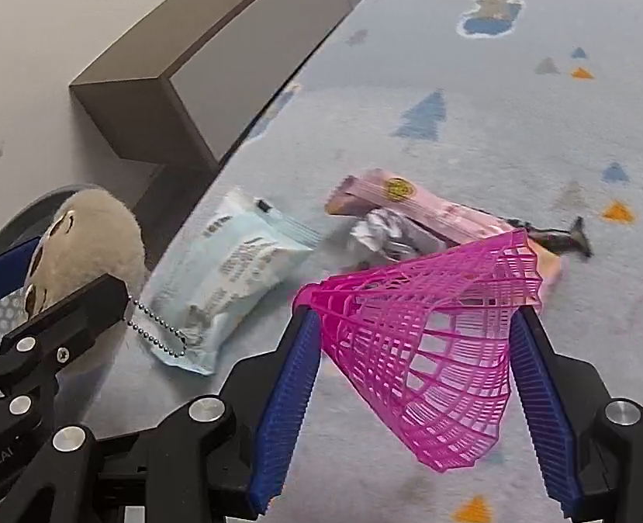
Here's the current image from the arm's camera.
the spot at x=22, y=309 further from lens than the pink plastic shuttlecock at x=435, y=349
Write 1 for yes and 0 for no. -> 1
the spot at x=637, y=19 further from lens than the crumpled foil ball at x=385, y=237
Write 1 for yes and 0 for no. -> 1
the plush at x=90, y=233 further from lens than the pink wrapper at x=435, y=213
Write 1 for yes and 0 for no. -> 0
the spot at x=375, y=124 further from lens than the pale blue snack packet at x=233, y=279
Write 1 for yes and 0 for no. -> 1
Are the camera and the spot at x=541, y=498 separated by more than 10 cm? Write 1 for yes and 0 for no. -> 1
